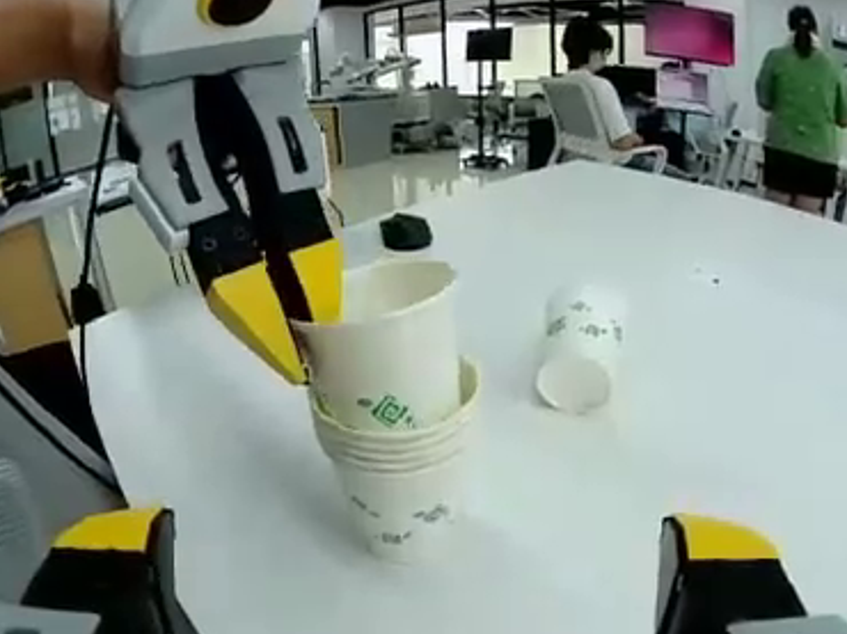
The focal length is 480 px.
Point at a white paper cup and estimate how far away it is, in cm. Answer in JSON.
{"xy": [383, 367], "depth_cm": 16.7}
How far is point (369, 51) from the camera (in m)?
5.630
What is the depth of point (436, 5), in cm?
527.3
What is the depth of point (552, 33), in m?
5.021
